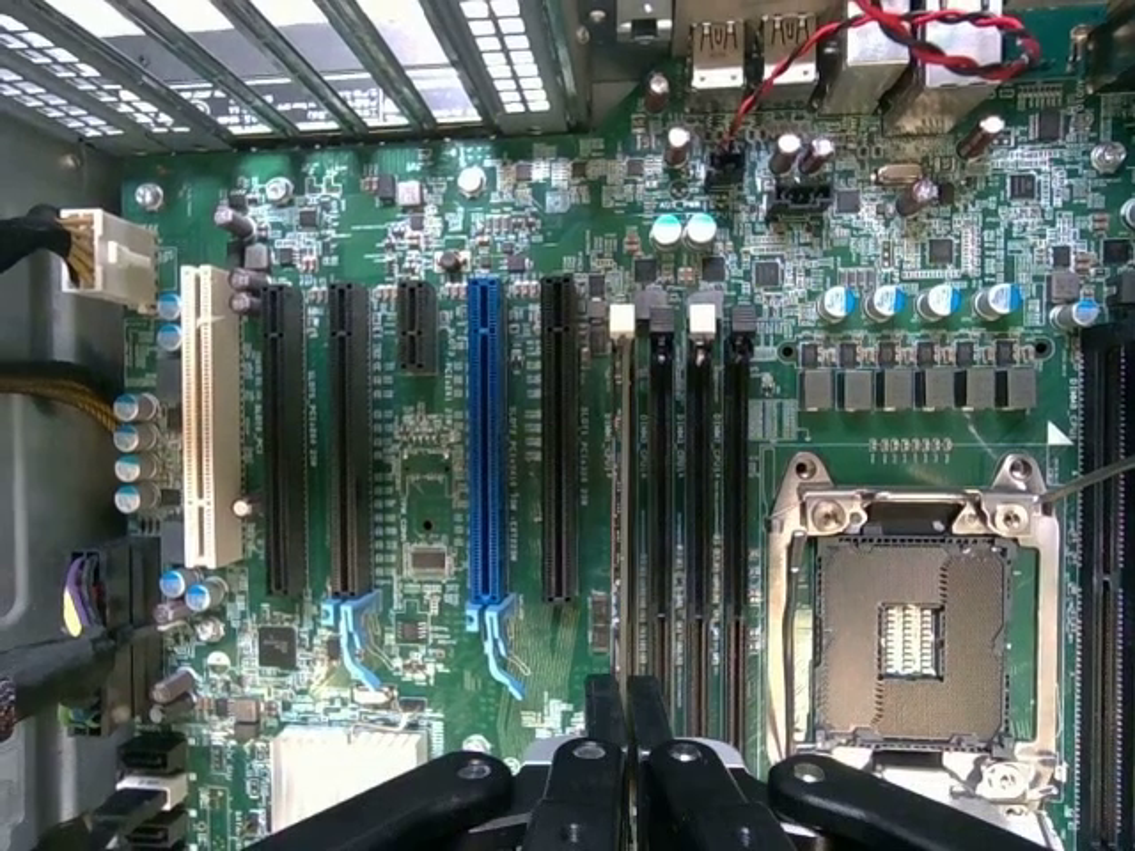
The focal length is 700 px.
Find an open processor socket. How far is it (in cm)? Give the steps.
Location: (914, 621)
Edges: (769, 648), (1058, 650)
Size in the image = √((1058 − 769)² + (650 − 648)²) = 289 px
Real size ≈ 7.7 cm
Depth = focal length × real size ÷ size in the image = 700 × 7.7 ÷ 289 = 18.7 cm
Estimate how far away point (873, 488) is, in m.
0.190
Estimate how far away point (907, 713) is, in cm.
19.0
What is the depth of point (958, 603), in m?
0.188
